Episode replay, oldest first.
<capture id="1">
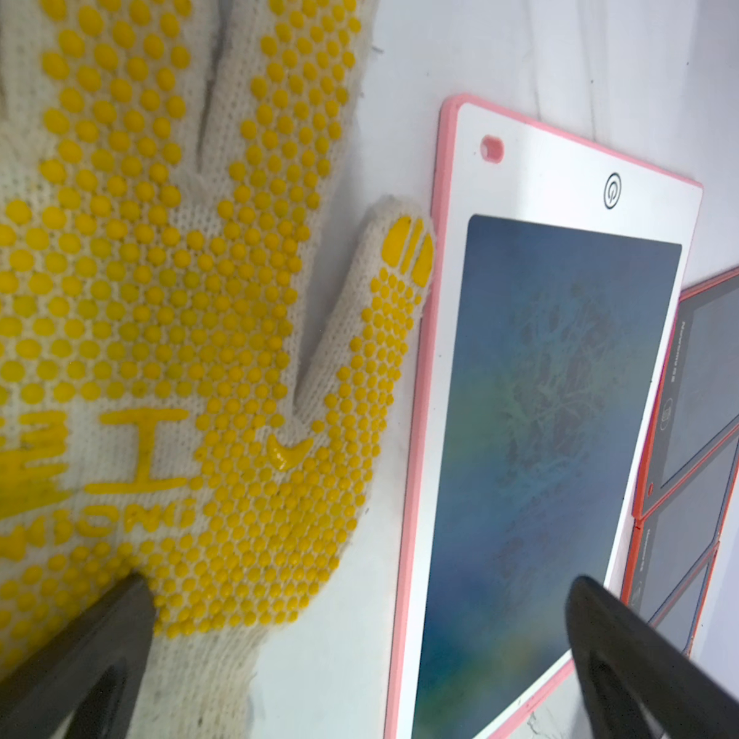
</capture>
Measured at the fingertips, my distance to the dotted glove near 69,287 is 8cm.
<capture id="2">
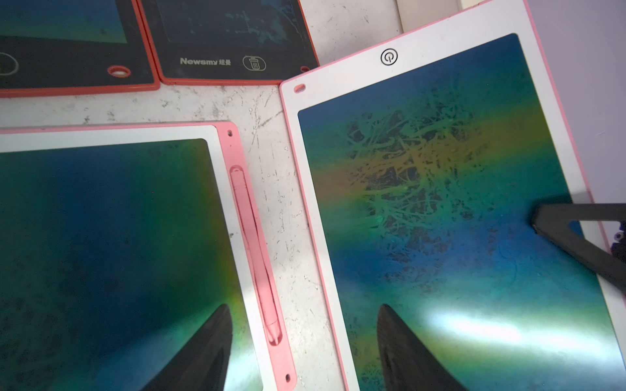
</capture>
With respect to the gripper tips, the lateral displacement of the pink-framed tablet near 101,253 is 12cm to the left.
